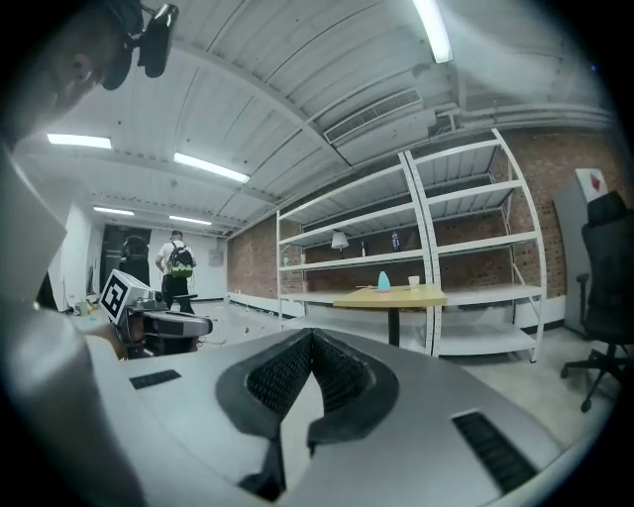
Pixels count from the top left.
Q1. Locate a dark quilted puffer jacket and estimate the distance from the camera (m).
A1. There isn't a dark quilted puffer jacket in this view.

Q2. Estimate how far from the lens the cup is. Give it in m.
A2. approximately 0.85 metres

